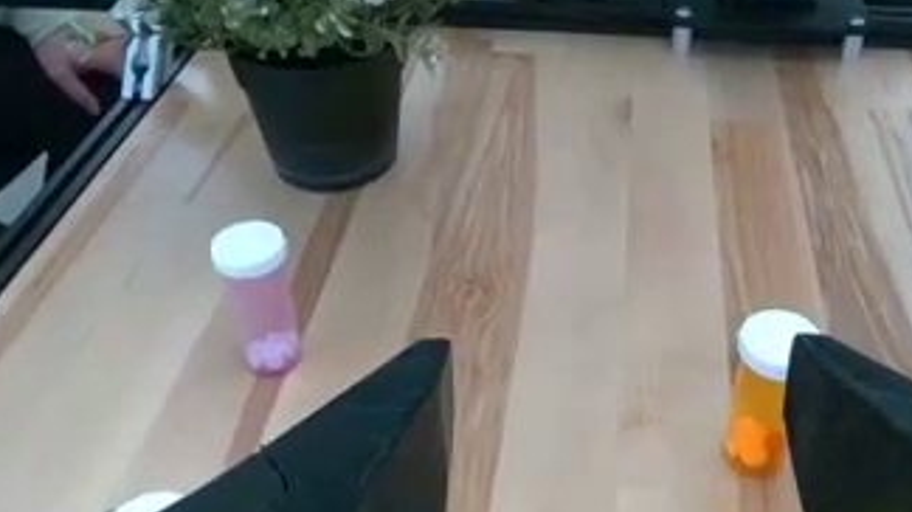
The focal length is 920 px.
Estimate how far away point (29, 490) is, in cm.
32.3
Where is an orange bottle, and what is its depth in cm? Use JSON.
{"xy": [772, 327], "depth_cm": 30.3}
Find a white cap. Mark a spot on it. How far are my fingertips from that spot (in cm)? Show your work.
Where the fingertips would meet: at (631, 378), depth ~ 10.9 cm
White cap: at (249, 246), depth ~ 33.6 cm
Ahead = object depth - fingertip depth = 33.6 - 10.9 = 22.7 cm
Right of the fingertips ~ -11.9 cm
Down from the fingertips ~ -1.0 cm
Distance = sqrt(ahead**2 + right**2 + down**2) = sqrt(22.7**2 + (-11.9)**2 + (-1.0)**2) = 25.6 cm
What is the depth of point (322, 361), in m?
0.374
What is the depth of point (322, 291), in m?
0.406
